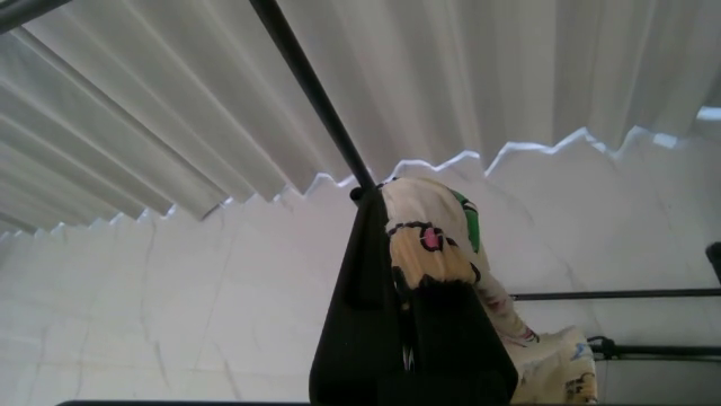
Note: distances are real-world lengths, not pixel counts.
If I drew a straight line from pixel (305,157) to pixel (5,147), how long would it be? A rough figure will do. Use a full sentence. Measured in 3D, the distance from pixel (305,157) to pixel (5,147) is 1.3 metres.
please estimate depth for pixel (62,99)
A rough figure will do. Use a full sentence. From the viewpoint of this photo, pixel (62,99) is 1.3 metres away.
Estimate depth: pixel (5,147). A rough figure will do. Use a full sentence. From where the picture was taken, pixel (5,147) is about 1.5 metres away.
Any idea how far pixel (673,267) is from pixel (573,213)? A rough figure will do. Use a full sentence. The distance separating pixel (673,267) and pixel (573,213) is roughly 0.3 metres.
